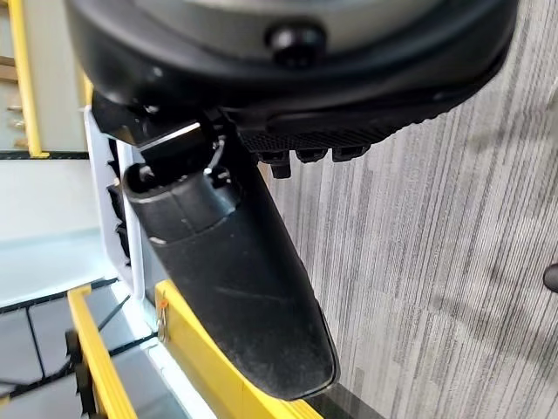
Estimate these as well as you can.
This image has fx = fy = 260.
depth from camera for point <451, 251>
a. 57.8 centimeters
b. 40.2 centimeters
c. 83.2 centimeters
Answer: a
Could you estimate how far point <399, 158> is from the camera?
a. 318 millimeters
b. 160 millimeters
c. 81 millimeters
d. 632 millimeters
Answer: d
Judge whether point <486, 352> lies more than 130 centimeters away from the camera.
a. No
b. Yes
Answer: a
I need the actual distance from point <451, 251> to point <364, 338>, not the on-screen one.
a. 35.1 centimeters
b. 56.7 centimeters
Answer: a
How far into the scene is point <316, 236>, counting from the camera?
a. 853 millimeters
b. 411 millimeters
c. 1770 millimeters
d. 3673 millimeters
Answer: a
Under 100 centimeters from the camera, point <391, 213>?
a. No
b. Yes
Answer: b
